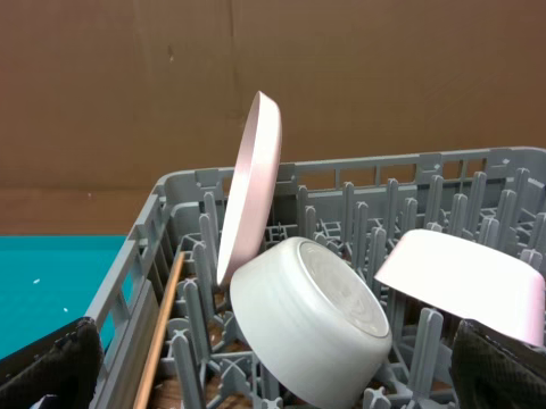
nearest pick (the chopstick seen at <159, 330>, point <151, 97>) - the chopstick seen at <159, 330>
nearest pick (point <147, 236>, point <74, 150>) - point <147, 236>
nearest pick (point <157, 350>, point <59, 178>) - point <157, 350>
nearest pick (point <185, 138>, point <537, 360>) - point <537, 360>
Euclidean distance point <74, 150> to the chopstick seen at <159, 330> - 0.482 m
